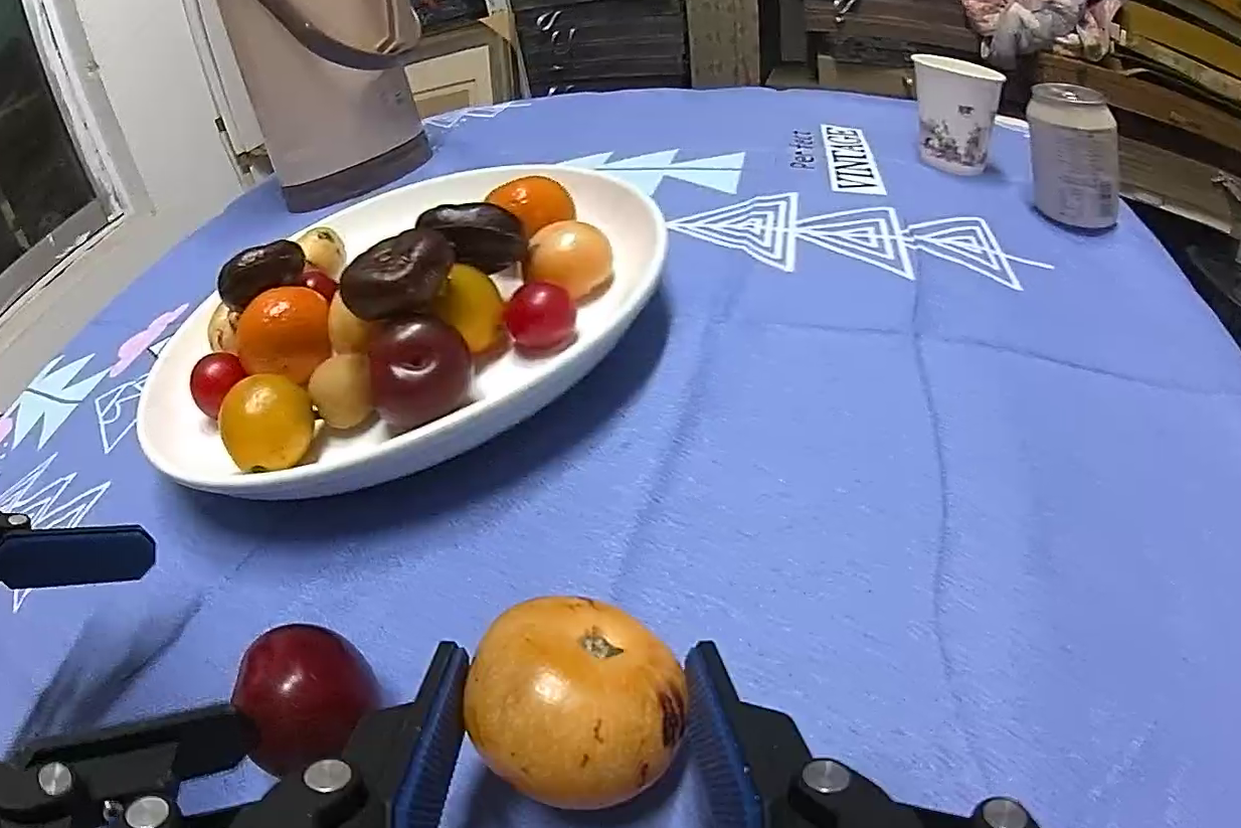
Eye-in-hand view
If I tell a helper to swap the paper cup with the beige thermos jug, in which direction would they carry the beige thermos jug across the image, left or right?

right

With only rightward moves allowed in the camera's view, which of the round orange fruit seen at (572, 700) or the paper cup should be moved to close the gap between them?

the round orange fruit

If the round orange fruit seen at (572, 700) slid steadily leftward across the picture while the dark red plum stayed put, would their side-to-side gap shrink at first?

yes

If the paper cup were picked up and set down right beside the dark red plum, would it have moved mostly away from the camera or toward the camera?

toward the camera

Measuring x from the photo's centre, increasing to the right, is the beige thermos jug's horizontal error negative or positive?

negative

